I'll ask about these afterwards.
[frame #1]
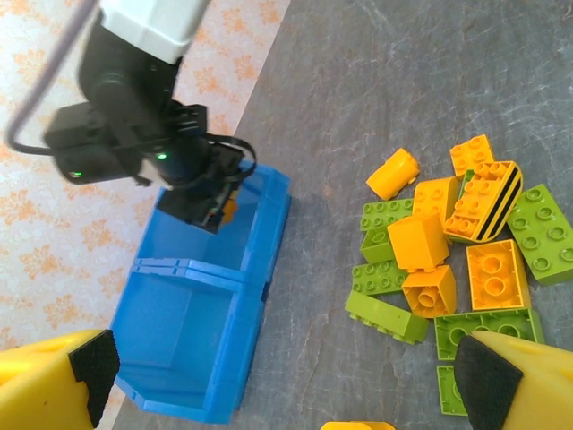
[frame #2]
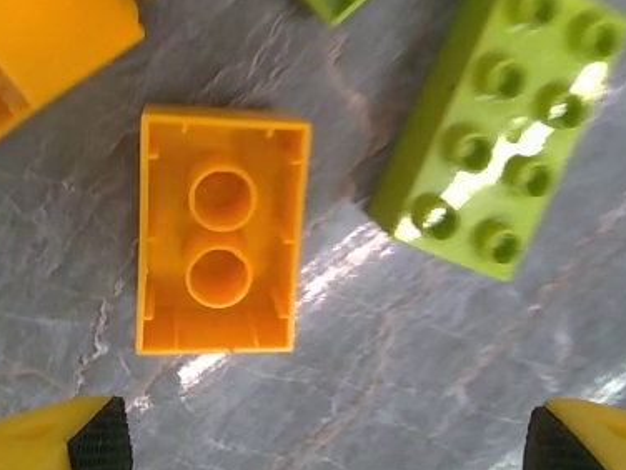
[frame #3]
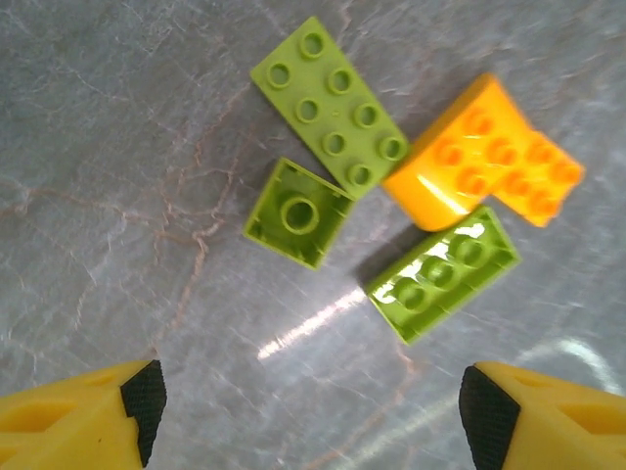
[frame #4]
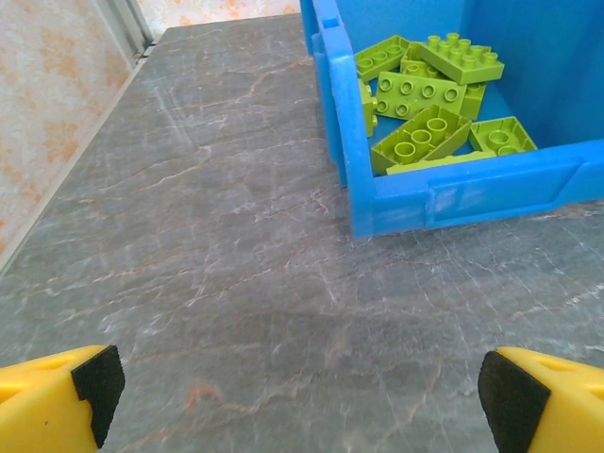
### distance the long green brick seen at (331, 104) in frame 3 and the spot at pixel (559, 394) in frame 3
115 millimeters

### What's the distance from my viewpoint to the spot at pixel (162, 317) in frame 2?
135 millimeters

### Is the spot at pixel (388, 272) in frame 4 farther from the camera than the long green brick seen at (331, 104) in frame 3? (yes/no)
yes

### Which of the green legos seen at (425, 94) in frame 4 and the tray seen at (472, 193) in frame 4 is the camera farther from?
the green legos

